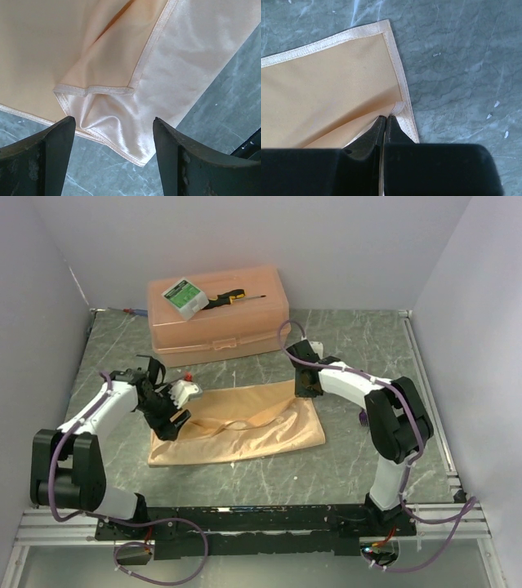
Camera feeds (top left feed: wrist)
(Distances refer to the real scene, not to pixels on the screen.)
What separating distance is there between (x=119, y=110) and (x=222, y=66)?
0.120 meters

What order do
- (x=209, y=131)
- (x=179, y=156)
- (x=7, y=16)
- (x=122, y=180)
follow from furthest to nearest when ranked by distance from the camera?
1. (x=122, y=180)
2. (x=209, y=131)
3. (x=7, y=16)
4. (x=179, y=156)

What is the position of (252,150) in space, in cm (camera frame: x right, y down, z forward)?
(16.9, 7.4, 25.8)

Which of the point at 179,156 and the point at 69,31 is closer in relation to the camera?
the point at 179,156

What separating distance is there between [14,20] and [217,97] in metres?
0.220

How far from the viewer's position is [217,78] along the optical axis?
0.662 feet

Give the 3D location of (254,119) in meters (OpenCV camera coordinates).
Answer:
(0.158, 0.027, 0.237)

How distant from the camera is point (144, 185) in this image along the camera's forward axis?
27.2cm

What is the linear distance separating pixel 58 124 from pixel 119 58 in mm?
90

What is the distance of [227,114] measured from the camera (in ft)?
0.745

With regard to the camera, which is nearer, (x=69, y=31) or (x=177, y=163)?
(x=177, y=163)

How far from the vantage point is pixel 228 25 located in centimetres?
17.7

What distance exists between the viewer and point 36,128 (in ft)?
0.660

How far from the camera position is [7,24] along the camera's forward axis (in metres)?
0.149

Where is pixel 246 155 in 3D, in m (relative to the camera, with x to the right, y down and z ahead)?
(0.163, 0.080, 0.260)

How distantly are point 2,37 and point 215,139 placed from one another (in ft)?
0.880

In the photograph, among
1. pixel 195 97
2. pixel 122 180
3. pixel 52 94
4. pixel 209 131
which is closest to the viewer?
pixel 52 94

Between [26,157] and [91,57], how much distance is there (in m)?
0.117

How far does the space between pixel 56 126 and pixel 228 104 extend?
0.197 m

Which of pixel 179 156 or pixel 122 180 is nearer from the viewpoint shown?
pixel 179 156

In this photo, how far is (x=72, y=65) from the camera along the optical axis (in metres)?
0.174

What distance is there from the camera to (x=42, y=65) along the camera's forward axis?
6.69 inches

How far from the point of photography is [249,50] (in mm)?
191
